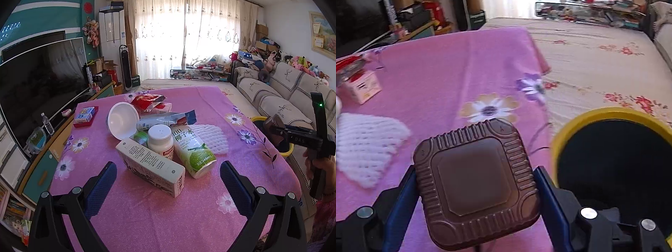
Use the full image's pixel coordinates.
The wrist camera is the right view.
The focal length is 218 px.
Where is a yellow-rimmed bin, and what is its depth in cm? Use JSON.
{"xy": [625, 167], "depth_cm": 31.6}
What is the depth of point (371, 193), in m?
0.202
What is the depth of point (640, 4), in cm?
168.7
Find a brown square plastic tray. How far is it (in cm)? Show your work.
Location: (476, 188)
Endpoints: (421, 200), (531, 167)
Span in pixels = √((531 - 421)² + (200 - 167)²) = 115 px
Real span ≈ 5.5 cm
Distance from the camera = focal length × real span / span in pixels = 218 × 5.5 / 115 = 10.4 cm
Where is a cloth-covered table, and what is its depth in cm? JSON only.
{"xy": [602, 68], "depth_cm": 124.7}
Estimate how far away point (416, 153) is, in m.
0.110
